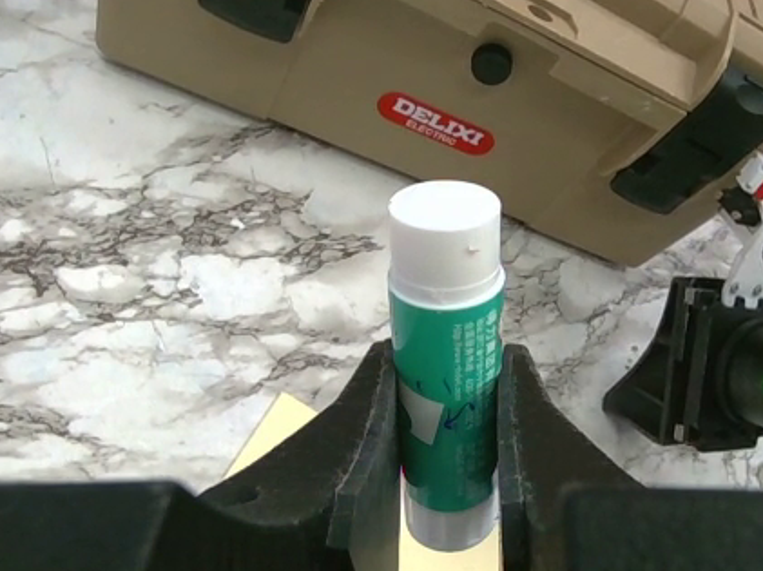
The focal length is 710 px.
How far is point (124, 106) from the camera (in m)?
0.420
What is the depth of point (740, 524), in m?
0.033
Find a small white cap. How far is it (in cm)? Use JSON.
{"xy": [443, 222], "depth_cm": 10.4}
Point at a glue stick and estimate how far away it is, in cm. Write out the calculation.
Location: (448, 280)
Edges: (395, 366), (499, 366)
Apparent span = 499 − 395 = 104 px
Actual span ≈ 1.7 cm
Distance from the camera = focal length × actual span ÷ apparent span = 710 × 1.7 ÷ 104 = 11.6 cm
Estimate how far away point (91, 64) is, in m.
0.423
